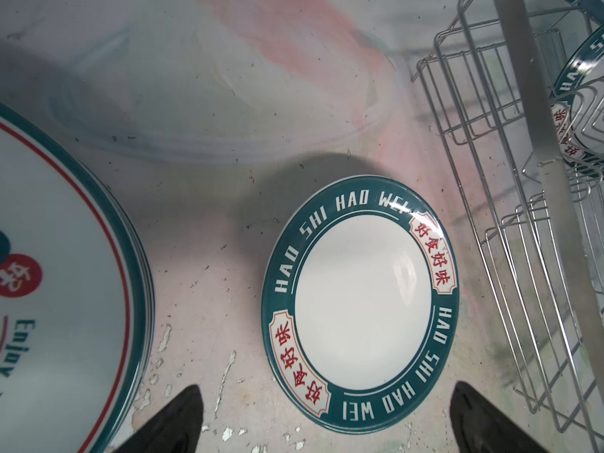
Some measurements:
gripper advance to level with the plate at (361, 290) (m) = 0.13
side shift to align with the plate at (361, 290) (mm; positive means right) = 35
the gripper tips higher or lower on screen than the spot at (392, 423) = higher
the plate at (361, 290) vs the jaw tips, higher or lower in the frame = higher
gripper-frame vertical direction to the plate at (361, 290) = down
